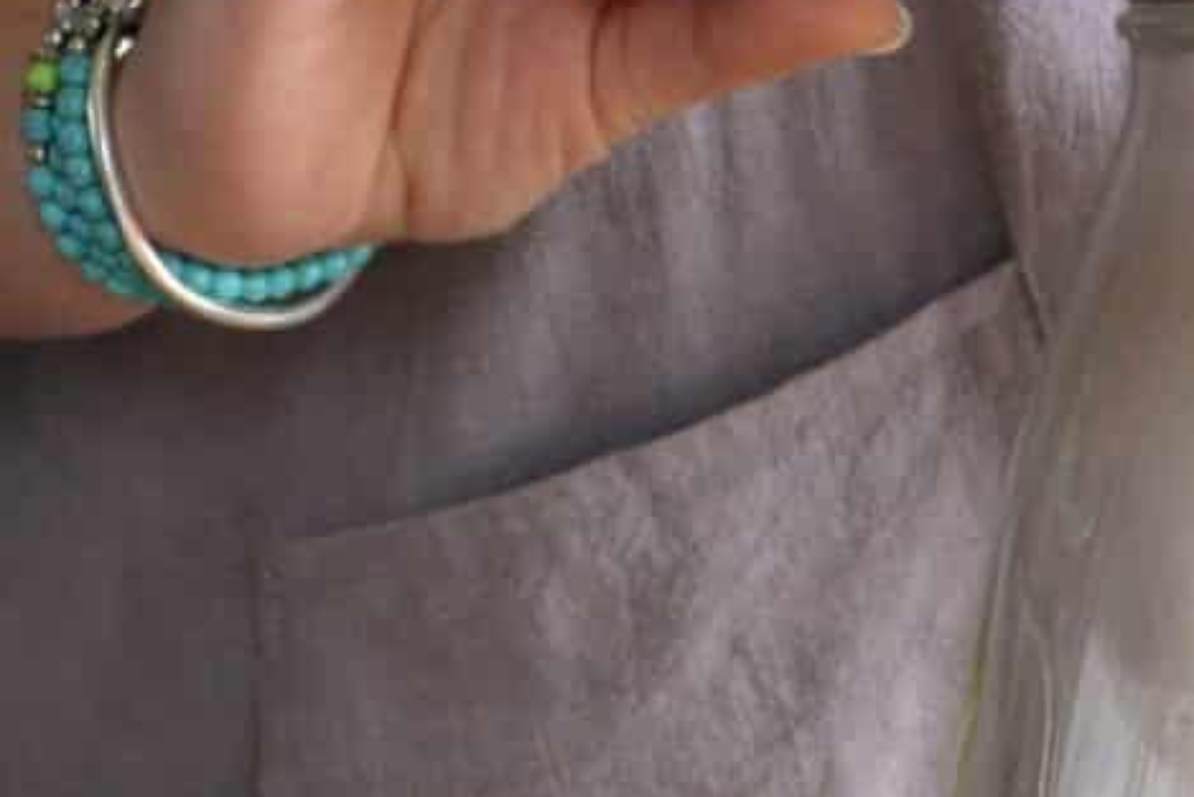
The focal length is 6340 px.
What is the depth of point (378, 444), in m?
1.13
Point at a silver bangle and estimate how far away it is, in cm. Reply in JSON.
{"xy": [143, 238], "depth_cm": 100.6}
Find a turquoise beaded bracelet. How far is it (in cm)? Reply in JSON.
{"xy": [98, 182], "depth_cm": 99.6}
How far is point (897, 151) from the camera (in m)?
1.11
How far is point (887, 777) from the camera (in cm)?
110.6
